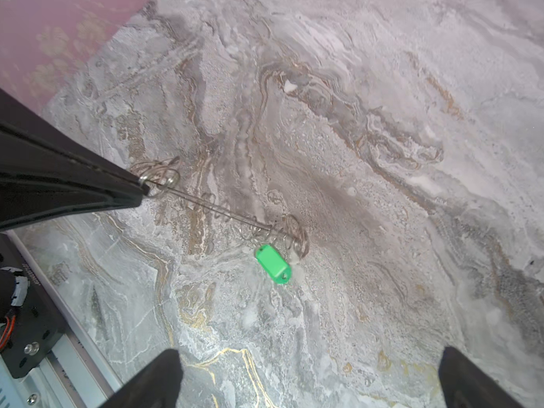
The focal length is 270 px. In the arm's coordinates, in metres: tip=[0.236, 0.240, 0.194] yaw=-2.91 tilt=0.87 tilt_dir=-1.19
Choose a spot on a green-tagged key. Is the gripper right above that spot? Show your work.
Green-tagged key: at (274, 264)
Where the gripper would land: (337, 340)
Offset right in the image ≈ -0.059 m
Offset up in the image ≈ 0.068 m
Image right, in the arm's axes = (cos(yaw), sin(yaw)) = (cos(-2.91), sin(-2.91)) = (-0.973, -0.230)
Image up, in the arm's axes = (-sin(yaw), cos(yaw)) = (0.230, -0.973)
Move = offset right × image right + offset up × image up = -0.059 × (-0.973, -0.230) + 0.068 × (0.230, -0.973) = (0.073, -0.053) m
New position = tip + move = (0.236, 0.240) + (0.073, -0.053) = (0.309, 0.187) m
Distance to move = √(0.073² + (-0.053)²) = 0.090 m
Lined up (within 0.02 m)? 0.090 ≥ 0.02, so no
